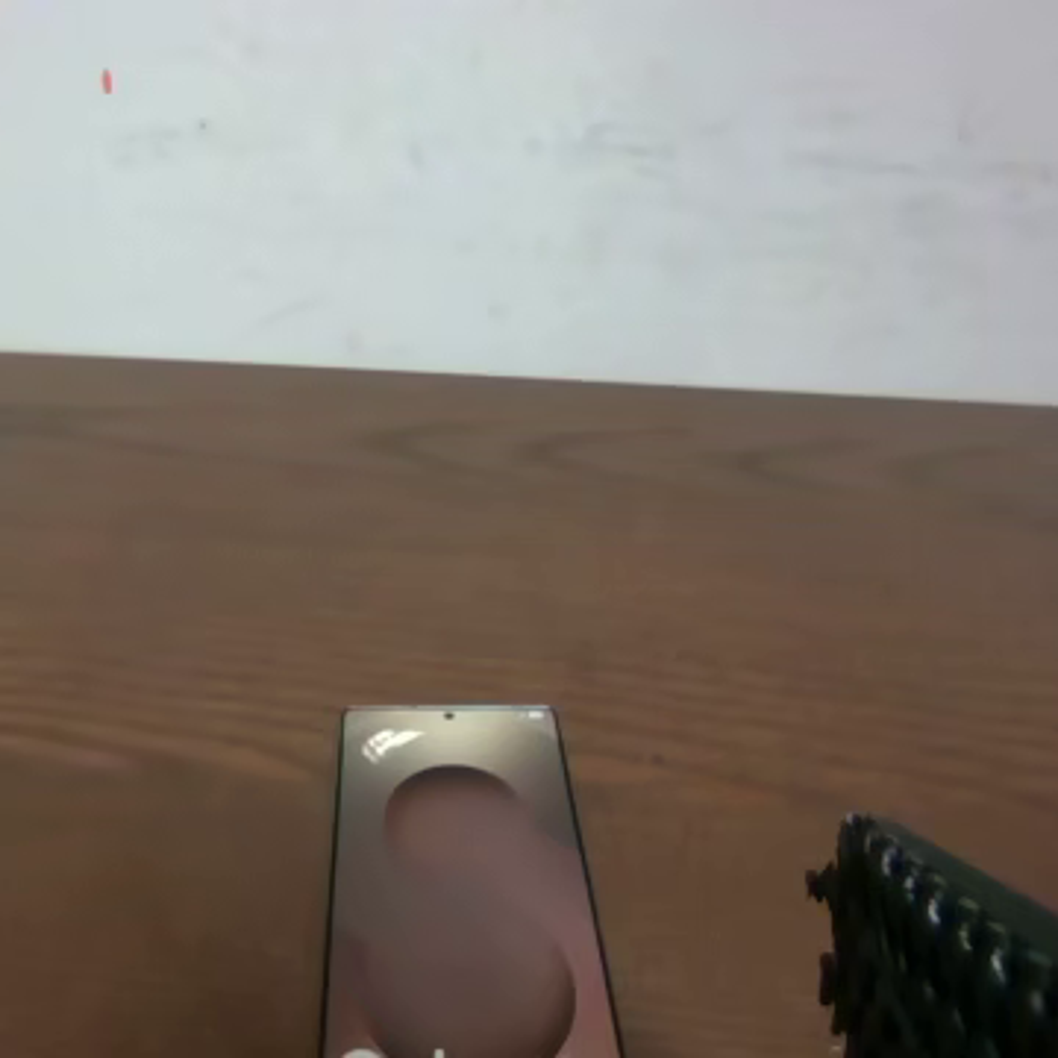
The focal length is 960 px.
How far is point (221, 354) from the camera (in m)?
0.614
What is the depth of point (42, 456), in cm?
50.4
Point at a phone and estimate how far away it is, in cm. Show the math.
Position in the image: (468, 971)
Endpoints: (330, 881), (589, 881)
Span in the image = 589 - 330 = 259 px
True span ~ 7.8 cm
Distance = focal length * true span / span in the image = 960 * 7.8 / 259 = 28.9 cm
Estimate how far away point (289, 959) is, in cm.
26.5
